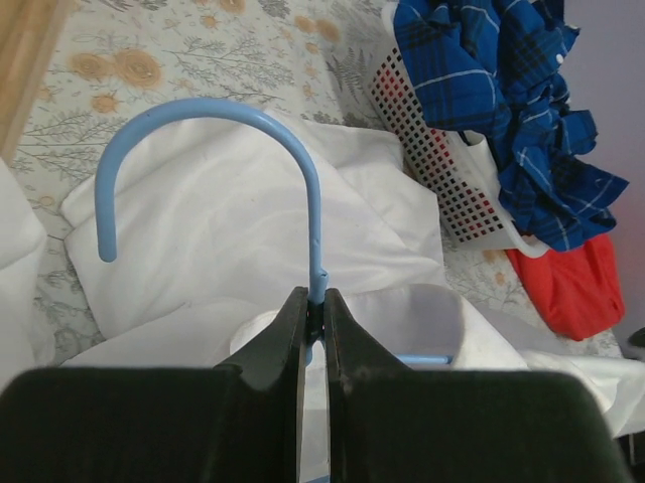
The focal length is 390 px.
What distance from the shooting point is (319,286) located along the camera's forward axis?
136mm

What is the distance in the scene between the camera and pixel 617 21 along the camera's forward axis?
70.3 cm

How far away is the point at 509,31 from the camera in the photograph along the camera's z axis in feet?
1.50

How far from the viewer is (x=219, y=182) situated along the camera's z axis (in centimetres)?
33.5

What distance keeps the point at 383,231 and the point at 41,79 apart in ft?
1.08

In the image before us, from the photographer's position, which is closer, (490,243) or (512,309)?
(490,243)

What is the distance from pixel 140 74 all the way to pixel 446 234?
41.2 cm

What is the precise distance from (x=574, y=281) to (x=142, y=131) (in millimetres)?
709

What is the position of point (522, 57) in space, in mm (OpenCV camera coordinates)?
(230, -221, 450)

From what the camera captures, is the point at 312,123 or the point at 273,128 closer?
the point at 273,128

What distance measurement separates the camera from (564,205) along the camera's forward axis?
16.97 inches

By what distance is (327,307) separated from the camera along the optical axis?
0.12m

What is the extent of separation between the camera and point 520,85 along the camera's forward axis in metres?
0.45

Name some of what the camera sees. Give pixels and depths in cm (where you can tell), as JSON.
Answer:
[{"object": "light-blue hanger", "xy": [252, 121]}, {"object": "white perforated container", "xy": [432, 170], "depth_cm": 50.0}]

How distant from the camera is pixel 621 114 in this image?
0.71 m

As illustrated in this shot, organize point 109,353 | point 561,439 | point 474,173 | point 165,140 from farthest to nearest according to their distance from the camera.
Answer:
1. point 474,173
2. point 165,140
3. point 109,353
4. point 561,439

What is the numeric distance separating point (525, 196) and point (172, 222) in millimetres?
344

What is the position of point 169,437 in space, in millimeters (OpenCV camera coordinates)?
(-12, 15, 31)
